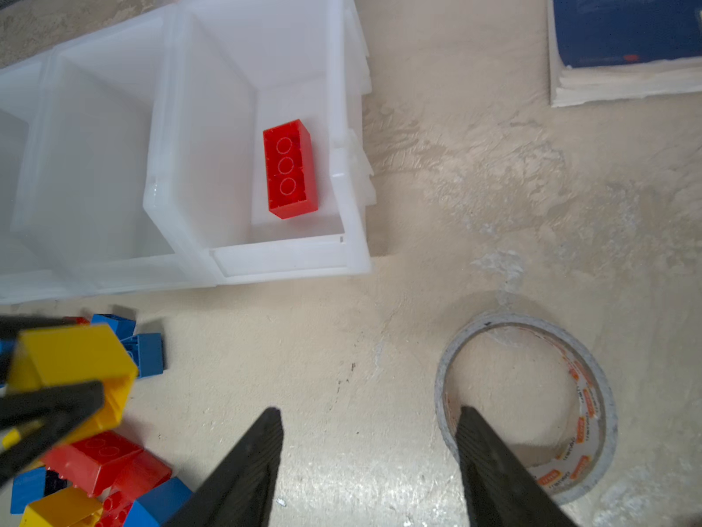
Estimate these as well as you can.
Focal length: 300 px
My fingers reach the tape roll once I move eleven centimetres to the right, eight centimetres down and three centimetres forward.
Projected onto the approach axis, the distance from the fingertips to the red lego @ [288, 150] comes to seventeen centimetres.
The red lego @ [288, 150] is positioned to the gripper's left.
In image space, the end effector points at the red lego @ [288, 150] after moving up.
